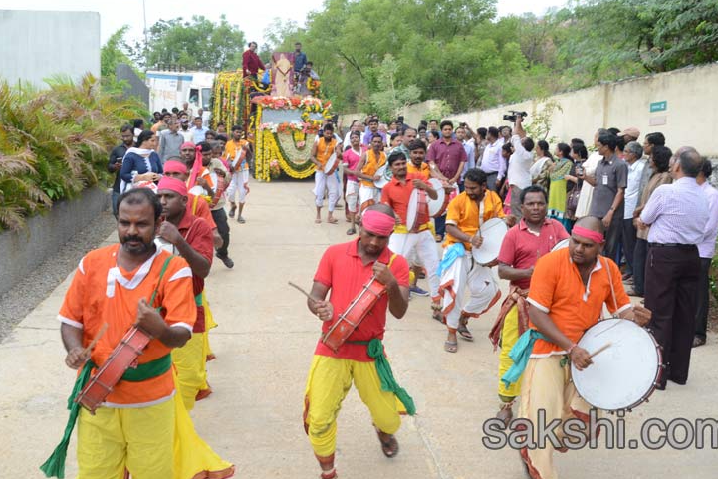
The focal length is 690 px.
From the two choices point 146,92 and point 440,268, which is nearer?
point 440,268

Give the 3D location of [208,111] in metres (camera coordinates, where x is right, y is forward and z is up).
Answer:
(-6.49, 29.57, 5.55)

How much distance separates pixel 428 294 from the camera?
8746 mm

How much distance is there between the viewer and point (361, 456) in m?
4.55

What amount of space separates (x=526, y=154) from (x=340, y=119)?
88.3ft

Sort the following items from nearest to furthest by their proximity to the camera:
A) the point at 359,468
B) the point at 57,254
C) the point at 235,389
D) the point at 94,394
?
the point at 94,394, the point at 359,468, the point at 235,389, the point at 57,254

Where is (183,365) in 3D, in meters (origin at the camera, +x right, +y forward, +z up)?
(-1.23, 4.85, -0.89)

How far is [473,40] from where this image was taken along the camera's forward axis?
96.0ft

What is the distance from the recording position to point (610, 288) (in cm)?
409

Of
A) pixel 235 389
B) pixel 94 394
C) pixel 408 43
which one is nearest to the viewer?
pixel 94 394

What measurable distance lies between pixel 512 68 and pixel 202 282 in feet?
87.7

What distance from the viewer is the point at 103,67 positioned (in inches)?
966

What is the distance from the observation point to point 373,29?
111 ft

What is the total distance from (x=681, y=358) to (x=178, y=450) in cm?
432

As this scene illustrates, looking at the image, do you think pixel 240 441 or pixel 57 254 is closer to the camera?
pixel 240 441

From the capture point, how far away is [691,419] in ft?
17.3

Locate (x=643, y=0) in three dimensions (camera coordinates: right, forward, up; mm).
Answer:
(4953, 11996, 4159)

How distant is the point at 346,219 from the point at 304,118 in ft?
23.8

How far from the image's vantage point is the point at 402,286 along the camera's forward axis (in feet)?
13.4

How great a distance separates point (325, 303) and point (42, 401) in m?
2.71

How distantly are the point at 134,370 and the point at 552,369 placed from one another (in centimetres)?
231

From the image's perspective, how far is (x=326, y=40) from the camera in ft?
130
